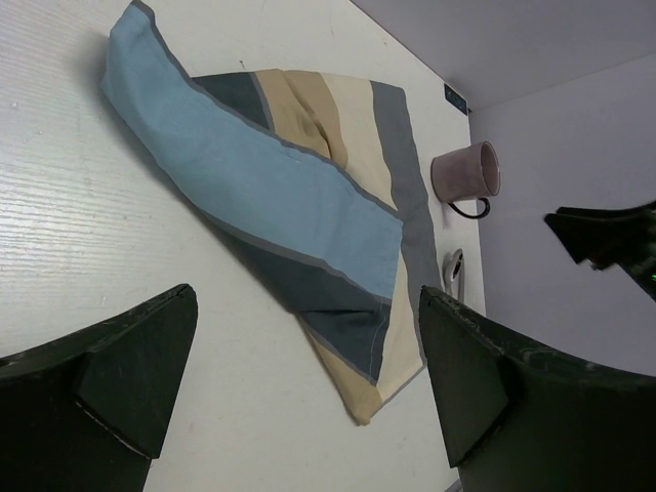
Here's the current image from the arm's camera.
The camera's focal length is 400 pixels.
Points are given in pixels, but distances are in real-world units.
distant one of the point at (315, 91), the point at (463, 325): the point at (315, 91)
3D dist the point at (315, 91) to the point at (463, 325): 39.5 centimeters
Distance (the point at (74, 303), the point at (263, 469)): 21.9 centimeters
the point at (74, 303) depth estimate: 25.9 centimeters
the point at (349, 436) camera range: 44.8 centimeters
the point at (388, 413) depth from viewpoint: 51.0 centimeters
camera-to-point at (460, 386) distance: 10.4 centimeters
